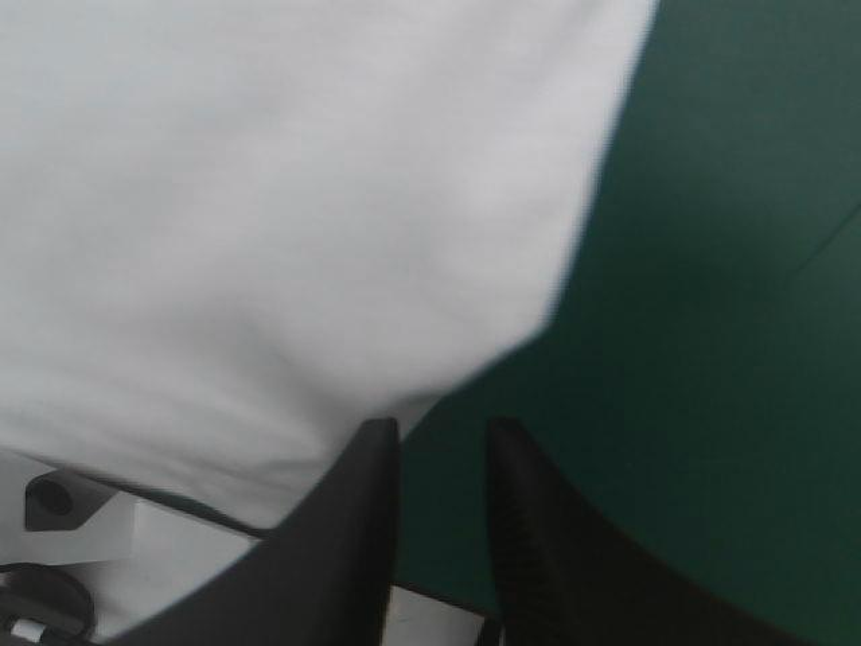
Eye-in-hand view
The arm's lateral step to align the jaws with the teal-green cover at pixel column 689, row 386 is 55 mm to the right.
The along-axis distance from the fingertips to the teal-green cover works out to 26 mm.
